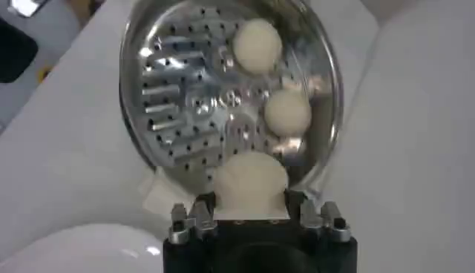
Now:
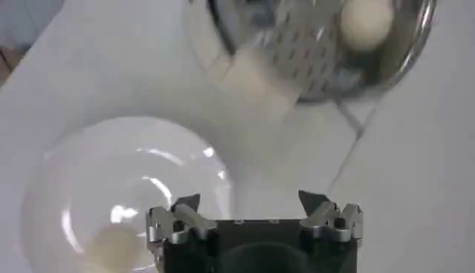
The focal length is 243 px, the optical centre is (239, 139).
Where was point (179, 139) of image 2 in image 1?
[133, 234]
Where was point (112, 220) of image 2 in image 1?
out of view
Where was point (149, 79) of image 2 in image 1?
[97, 179]
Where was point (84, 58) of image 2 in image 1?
[27, 173]
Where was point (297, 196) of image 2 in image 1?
hidden
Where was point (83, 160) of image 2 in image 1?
out of view
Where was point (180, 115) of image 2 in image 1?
[132, 208]
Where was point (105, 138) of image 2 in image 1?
[52, 249]
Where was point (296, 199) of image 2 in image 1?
hidden
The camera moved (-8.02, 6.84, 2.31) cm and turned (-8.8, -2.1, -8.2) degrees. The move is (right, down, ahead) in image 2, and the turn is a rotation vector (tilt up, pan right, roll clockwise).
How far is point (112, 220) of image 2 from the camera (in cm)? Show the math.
Same point in image 1: out of view, so can't triangulate
Depth by eye ≈ 39.3 cm
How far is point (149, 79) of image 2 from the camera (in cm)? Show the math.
Same point in image 1: (97, 179)
Lens distortion: small
Without the rotation = (97, 179) rotated by (8.8, 2.1, 8.2) degrees = (108, 122)
Shift in y = 122 − 79 = 43 px
Pixels from centre = 122 − 139 = -17 px
Depth = (focal length × move down − pixels from centre × move ahead) / shift = (243 × 6.84 − (-17) × 2.31) / 43 = (1662.12 − (-39.27)) / 43 = 1701.39 / 43 = 39.6 cm
